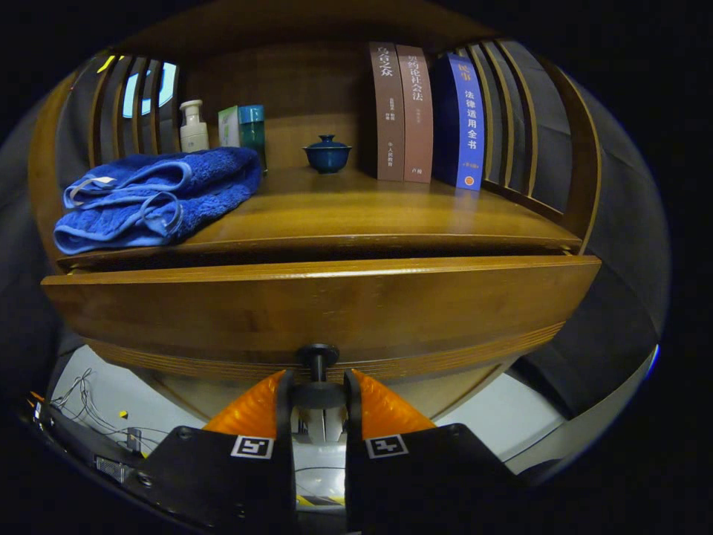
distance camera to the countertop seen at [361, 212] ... 0.172 m
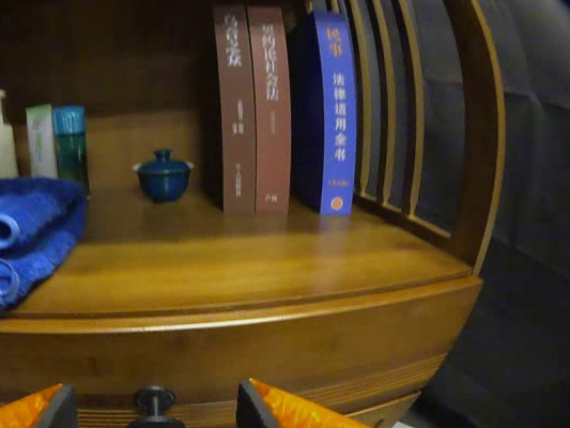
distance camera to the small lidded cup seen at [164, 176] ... 0.374 m
